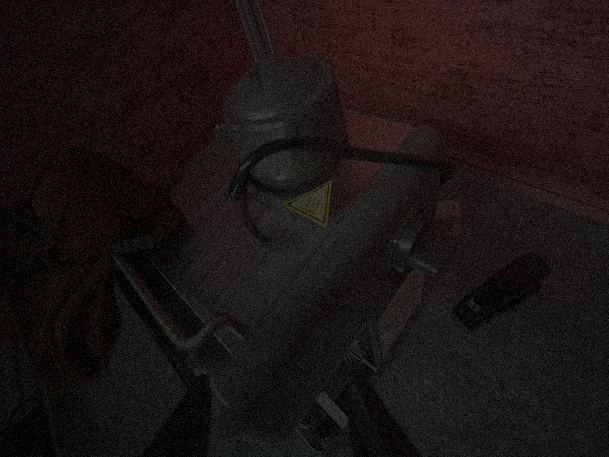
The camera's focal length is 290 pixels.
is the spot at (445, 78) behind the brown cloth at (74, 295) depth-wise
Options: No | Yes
Yes
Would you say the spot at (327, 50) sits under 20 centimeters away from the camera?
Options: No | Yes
No
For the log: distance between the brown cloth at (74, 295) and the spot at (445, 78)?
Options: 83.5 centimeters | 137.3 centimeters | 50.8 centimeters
50.8 centimeters
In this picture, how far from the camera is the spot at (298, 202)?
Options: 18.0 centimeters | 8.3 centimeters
18.0 centimeters
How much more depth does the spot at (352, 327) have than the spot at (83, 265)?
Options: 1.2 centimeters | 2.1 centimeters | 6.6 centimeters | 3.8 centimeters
3.8 centimeters
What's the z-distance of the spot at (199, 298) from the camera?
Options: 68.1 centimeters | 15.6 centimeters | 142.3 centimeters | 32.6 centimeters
15.6 centimeters
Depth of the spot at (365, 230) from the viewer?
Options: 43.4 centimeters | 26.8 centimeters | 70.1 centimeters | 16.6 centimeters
16.6 centimeters
